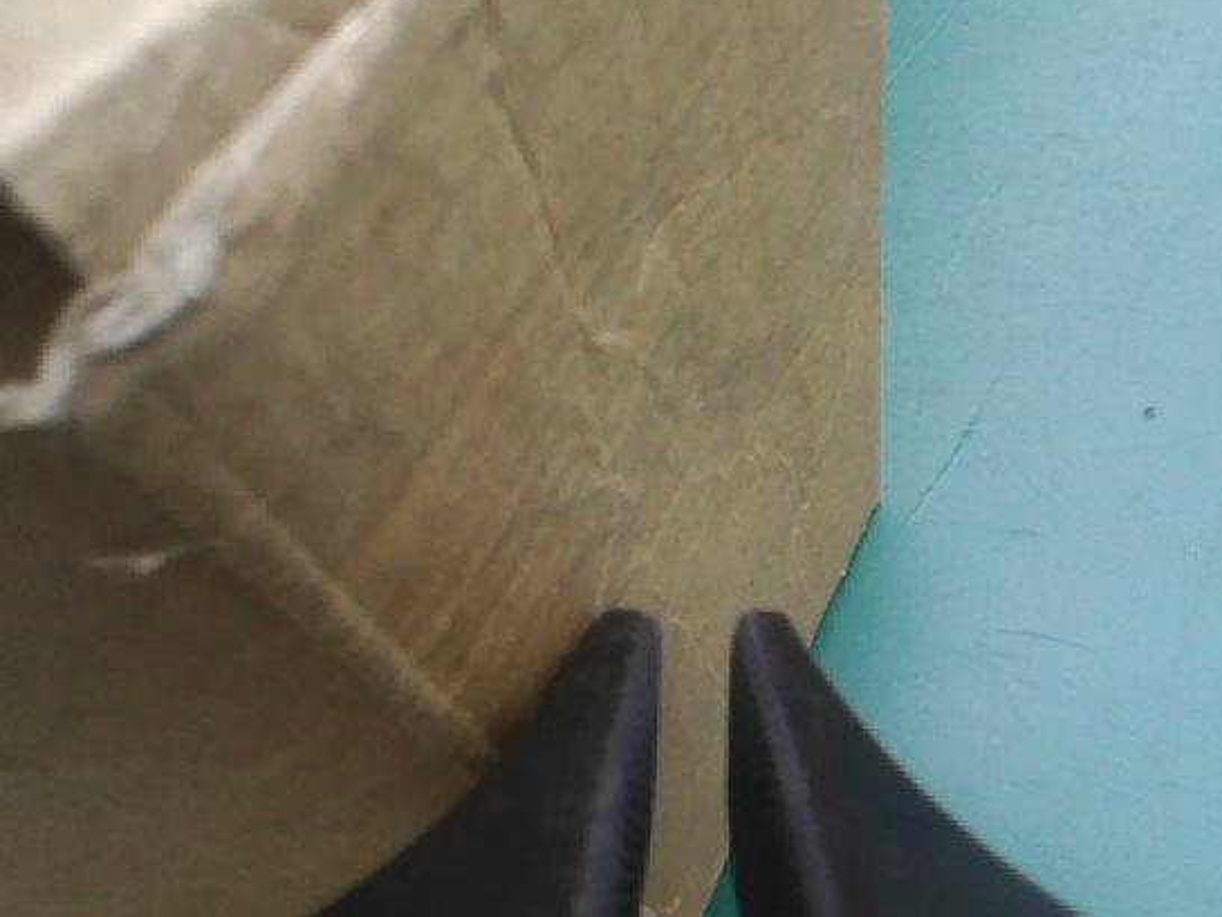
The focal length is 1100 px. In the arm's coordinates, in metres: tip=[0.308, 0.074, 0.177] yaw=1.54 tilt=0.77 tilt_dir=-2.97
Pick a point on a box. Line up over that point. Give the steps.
Box: pixel (693, 341)
Spot straight below the gripper: (786, 768)
Error right in the image ~ 0.003 m
Error up in the image ~ 0.035 m
Image right, in the arm's axes = (cos(yaw), sin(yaw)) = (cos(1.54), sin(1.54)) = (0.031, 1.000)
Image up, in the arm's axes = (-sin(yaw), cos(yaw)) = (-1.000, 0.031)
Move = error right * image right + error up * image up = 0.003 * (0.031, 1.000) + 0.035 * (-1.000, 0.031) = (-0.035, 0.004) m
New position = tip + move = (0.308, 0.074) + (-0.035, 0.004) = (0.273, 0.078) m
Length of the move = sqrt((-0.035)**2 + 0.004**2) = 0.035 m
Lined up already (within 0.02 m)? 0.035 >= 0.02, so no
